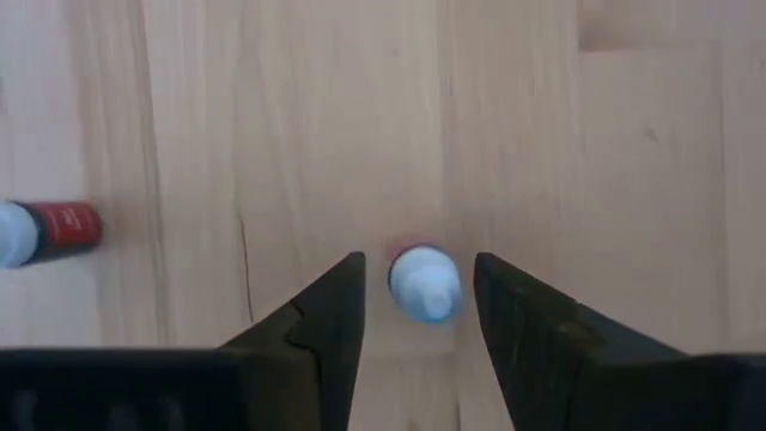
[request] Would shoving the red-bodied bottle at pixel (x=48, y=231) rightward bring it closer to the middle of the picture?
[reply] yes
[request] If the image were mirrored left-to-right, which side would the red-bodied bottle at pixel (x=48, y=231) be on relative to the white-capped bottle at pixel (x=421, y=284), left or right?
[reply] right
